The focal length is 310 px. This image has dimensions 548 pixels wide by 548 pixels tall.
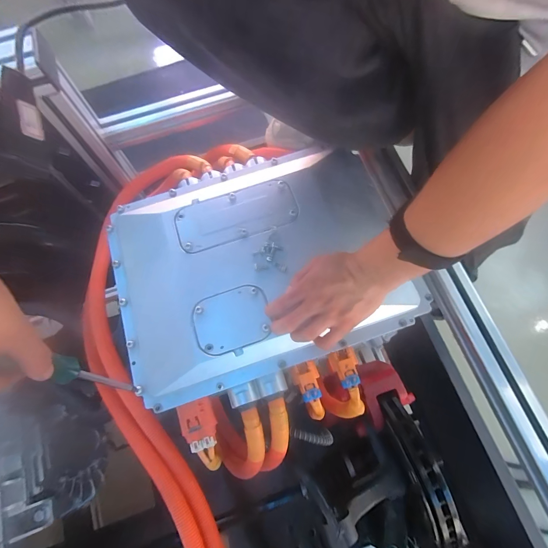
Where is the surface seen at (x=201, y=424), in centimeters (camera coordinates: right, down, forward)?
(-8.9, 18.7, 36.7)

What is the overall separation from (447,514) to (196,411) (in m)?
0.369

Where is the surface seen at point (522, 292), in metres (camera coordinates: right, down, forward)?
(1.190, 0.095, 1.429)

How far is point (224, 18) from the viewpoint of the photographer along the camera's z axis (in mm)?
253

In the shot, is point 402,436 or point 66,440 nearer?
point 402,436

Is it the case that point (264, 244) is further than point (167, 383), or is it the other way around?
point (264, 244)

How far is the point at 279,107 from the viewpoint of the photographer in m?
0.344

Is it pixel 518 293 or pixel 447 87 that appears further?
pixel 518 293

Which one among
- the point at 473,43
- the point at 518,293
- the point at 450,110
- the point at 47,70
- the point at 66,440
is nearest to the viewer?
the point at 473,43

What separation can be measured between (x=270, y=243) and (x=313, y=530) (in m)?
0.665

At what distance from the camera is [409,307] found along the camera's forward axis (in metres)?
0.386

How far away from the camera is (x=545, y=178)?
17.3cm

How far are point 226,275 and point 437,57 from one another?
330 mm

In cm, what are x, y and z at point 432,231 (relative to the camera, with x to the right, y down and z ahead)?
(12.5, -3.2, 24.2)

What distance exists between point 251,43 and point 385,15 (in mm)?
138

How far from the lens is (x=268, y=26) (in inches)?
10.16

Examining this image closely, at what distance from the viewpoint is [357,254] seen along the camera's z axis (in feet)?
1.142

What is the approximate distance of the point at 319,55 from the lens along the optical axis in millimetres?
291

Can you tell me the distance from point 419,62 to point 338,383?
43.9 centimetres

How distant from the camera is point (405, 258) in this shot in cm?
27.2

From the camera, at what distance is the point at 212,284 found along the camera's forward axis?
39.8 cm

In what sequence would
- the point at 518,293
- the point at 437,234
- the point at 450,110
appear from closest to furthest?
1. the point at 437,234
2. the point at 450,110
3. the point at 518,293

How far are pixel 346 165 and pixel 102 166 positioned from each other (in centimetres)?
41.2
